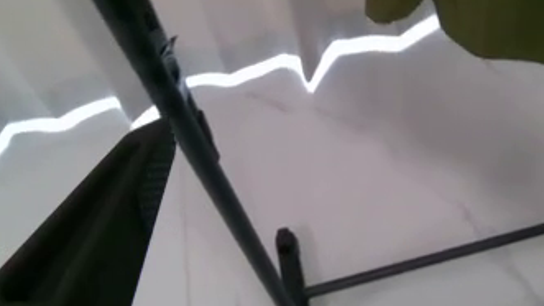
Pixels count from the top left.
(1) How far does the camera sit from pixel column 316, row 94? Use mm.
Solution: 1212
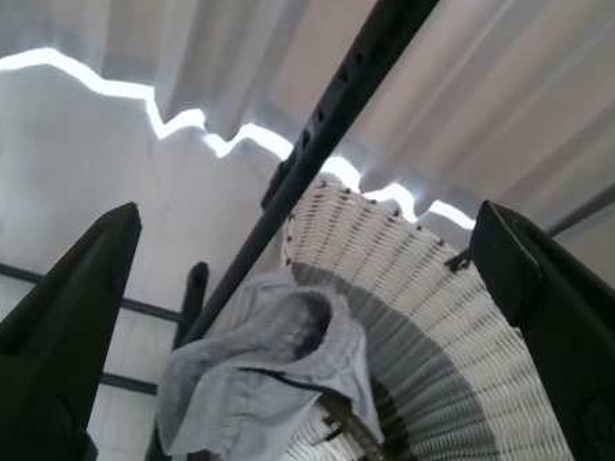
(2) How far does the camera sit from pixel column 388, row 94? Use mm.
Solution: 1139
